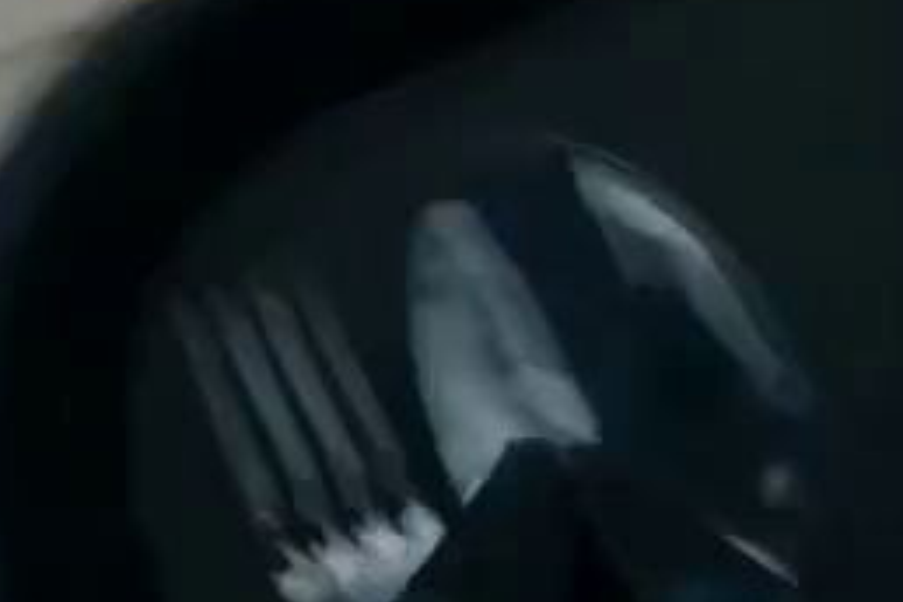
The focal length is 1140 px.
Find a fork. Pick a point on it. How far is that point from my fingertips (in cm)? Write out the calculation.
Where the fingertips would meet: at (576, 507), depth ≈ 11.0 cm
Fork: at (348, 530), depth ≈ 15.3 cm
Ahead = object depth - fingertip depth = 15.3 - 11.0 = 4.3 cm
Right of the fingertips ≈ -2.7 cm
Down from the fingertips ≈ 1.1 cm
Distance = sqrt(ahead^2 + right^2 + down^2) = sqrt(4.3^2 + (-2.7)^2 + 1.1^2) = 5.2 cm
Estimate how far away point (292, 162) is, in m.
0.174
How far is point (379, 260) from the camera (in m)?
0.165
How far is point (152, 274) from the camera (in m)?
0.169
